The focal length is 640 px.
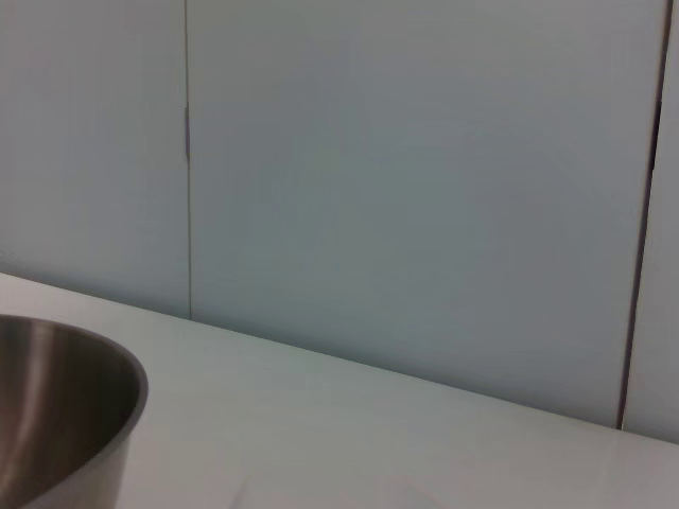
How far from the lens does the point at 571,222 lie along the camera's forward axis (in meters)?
0.435

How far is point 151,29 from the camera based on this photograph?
60.3 cm

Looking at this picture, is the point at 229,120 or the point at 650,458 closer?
the point at 650,458

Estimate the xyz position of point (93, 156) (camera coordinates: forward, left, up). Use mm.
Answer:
(678, 265, 104)

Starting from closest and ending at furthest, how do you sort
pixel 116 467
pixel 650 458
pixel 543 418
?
pixel 116 467
pixel 650 458
pixel 543 418

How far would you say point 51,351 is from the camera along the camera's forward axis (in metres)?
0.275

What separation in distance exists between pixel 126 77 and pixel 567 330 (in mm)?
468

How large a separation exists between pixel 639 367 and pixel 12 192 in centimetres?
69.6

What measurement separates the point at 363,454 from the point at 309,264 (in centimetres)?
21.0

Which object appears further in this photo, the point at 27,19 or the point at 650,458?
the point at 27,19

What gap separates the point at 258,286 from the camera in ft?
1.939

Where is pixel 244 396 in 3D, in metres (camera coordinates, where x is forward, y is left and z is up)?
(0.456, 0.072, -0.100)

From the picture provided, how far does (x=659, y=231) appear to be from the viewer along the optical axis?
0.407 meters

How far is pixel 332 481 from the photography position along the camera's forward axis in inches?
13.72

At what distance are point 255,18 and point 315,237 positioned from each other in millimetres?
188

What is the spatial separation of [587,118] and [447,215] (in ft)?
0.385

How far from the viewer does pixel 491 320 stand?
47.7cm

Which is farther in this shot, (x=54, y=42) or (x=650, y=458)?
(x=54, y=42)

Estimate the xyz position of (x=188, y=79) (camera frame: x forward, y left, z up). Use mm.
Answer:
(589, 144, 162)

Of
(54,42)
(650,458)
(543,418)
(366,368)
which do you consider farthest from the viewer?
(54,42)

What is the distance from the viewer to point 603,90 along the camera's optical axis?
41.0 centimetres

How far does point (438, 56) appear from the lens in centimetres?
46.1

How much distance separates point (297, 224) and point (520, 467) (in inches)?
10.76
